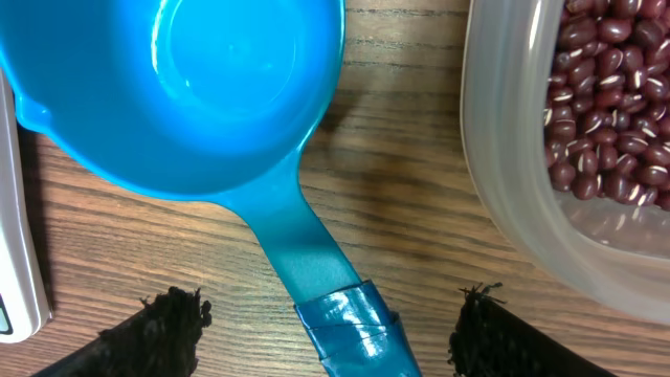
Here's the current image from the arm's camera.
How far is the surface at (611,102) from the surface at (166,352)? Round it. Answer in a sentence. The surface at (611,102) and the surface at (166,352) sit about 13 centimetres from each other.
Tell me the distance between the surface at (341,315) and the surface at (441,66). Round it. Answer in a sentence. Measured in 3D, the distance from the surface at (341,315) to the surface at (441,66) is 9 centimetres.
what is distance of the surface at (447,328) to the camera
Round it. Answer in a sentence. The estimated depth of the surface at (447,328) from the camera is 15 centimetres.
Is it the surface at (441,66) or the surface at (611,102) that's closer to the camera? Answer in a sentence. Out of the surface at (441,66) and the surface at (611,102), closest to the camera is the surface at (611,102).
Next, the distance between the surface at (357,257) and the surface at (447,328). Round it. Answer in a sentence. The 3D distance between the surface at (357,257) and the surface at (447,328) comes to 5 centimetres.
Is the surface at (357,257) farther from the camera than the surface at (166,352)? yes
